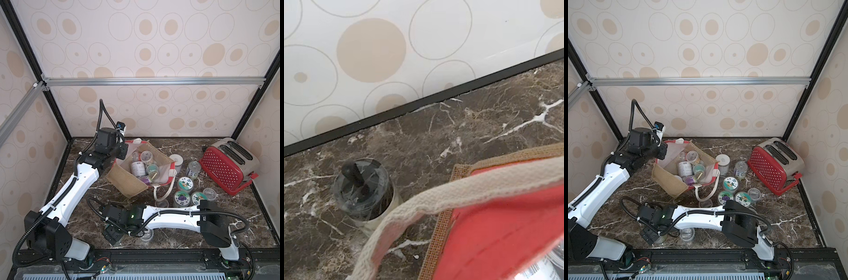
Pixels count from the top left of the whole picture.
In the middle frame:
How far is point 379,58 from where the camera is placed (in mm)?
474

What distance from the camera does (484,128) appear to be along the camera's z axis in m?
0.47

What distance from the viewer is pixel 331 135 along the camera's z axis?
534mm

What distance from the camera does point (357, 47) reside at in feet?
1.47

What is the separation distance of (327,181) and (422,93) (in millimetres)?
219

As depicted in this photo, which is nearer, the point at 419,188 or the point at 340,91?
the point at 419,188

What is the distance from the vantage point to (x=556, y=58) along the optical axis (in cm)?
54.6

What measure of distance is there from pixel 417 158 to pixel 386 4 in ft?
0.69

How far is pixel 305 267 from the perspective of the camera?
401mm

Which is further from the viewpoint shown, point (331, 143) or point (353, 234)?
point (331, 143)

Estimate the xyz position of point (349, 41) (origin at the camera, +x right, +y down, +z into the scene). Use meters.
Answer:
(-0.105, -0.132, 0.438)

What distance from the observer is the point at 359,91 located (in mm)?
507

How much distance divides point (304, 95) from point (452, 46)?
248 millimetres

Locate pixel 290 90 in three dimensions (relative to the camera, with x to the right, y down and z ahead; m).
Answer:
(-0.202, -0.069, 0.469)

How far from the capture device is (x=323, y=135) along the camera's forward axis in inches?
21.22

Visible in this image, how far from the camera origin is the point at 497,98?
49.8 centimetres

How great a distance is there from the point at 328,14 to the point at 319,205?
0.818 feet

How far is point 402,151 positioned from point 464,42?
0.20 meters

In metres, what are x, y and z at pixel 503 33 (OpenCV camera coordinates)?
(0.138, -0.171, 0.506)

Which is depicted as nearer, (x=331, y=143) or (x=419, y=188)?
(x=419, y=188)

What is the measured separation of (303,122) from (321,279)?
0.25 m
